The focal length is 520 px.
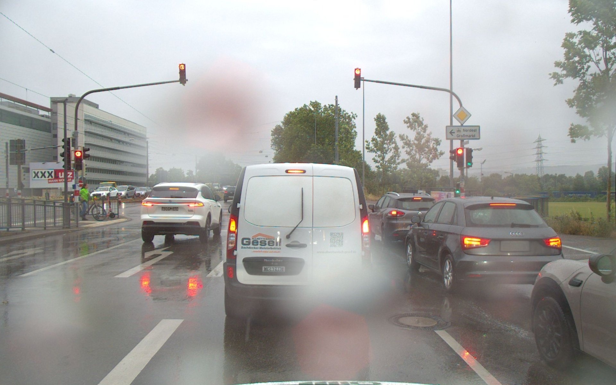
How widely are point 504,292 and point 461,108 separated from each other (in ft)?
56.9

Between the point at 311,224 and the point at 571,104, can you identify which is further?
the point at 571,104

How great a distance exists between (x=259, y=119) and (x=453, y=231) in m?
3.42

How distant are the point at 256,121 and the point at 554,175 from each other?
19725 mm

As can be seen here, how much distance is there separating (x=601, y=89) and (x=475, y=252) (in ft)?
38.7

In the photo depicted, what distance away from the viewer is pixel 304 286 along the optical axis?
5705mm

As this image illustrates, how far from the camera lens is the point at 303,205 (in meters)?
5.77

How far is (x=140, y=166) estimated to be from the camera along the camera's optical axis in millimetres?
13860

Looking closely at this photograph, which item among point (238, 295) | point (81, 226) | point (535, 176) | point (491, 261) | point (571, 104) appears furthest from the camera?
point (535, 176)

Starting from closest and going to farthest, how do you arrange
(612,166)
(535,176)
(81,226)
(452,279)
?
(452,279) < (612,166) < (81,226) < (535,176)

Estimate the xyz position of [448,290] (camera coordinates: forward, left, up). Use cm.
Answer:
(771, -201, -143)

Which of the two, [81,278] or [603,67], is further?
[81,278]

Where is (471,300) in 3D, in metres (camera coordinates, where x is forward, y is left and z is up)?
(7.22, -2.21, -1.47)

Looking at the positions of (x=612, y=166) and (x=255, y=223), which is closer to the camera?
(x=255, y=223)

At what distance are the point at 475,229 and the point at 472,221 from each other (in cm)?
12

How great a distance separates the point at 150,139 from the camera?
14046 mm

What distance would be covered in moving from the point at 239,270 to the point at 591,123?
14804 millimetres

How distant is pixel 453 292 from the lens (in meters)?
7.58

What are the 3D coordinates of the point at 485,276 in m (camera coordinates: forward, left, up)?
(7.21, -2.41, -1.15)

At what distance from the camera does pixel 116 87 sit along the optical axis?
22.5 metres

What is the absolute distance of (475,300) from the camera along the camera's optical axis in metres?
7.27

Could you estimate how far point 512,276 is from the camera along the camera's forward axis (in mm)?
7166

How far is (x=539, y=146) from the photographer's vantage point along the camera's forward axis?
22276 millimetres
